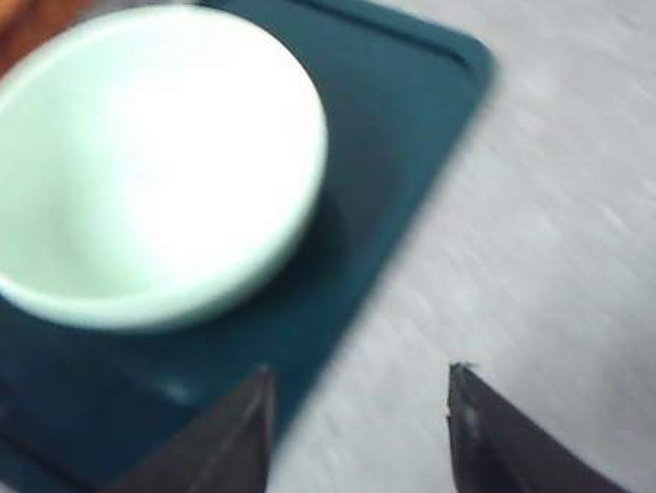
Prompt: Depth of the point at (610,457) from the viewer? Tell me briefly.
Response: The distance between the lens and the point at (610,457) is 0.235 m.

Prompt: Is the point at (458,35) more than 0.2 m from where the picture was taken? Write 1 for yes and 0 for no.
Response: 1

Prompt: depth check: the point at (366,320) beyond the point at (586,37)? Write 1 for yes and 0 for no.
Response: 0

